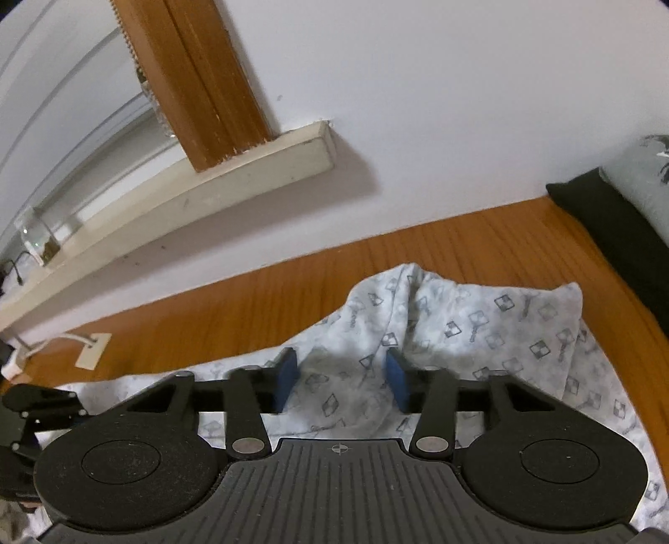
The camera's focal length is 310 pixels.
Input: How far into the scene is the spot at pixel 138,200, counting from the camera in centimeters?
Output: 26 centimetres
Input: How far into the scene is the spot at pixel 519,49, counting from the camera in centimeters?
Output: 16 centimetres
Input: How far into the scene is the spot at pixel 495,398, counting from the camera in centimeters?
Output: 7 centimetres
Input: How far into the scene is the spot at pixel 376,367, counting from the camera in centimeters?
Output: 16 centimetres
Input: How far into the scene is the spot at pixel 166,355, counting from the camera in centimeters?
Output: 26 centimetres
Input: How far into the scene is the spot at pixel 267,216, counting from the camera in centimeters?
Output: 27 centimetres
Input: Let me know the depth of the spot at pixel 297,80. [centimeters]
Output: 19 centimetres
